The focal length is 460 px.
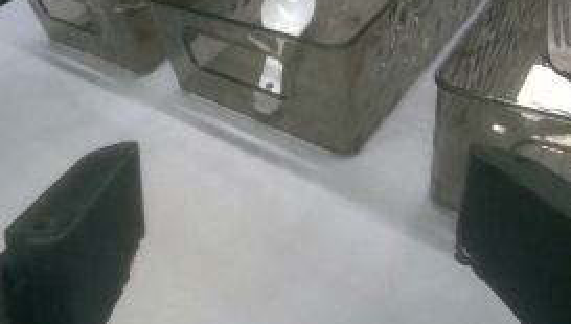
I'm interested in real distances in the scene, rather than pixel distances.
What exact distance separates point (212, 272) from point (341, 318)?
66 mm

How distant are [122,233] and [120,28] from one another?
0.28 meters

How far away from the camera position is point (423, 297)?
0.671ft

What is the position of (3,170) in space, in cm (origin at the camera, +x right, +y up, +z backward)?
(-19.4, -0.6, -30.1)

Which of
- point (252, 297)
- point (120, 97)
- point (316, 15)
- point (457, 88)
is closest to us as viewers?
point (457, 88)

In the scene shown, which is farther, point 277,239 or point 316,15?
point 316,15

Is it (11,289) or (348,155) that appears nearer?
(11,289)

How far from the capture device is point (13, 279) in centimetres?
6.2

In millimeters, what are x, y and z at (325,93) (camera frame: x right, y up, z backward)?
(20, 35, -232)

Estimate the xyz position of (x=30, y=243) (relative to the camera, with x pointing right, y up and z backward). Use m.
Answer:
(-0.035, -0.011, -0.061)

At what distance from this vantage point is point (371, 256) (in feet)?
0.73

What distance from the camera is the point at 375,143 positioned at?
0.883ft

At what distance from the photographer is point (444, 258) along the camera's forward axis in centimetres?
21.6

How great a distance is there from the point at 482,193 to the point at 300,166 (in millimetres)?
176

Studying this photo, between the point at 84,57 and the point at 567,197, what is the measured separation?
392 millimetres

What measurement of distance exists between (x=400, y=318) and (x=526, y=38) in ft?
0.70

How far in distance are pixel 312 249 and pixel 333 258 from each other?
0.01 meters

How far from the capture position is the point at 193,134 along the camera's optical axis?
0.30 m

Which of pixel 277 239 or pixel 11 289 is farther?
pixel 277 239

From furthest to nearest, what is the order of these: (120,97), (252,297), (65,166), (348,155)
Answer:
(120,97)
(65,166)
(348,155)
(252,297)

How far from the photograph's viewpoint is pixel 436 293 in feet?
0.67

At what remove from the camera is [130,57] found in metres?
0.34

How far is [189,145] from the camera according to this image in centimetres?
29.1
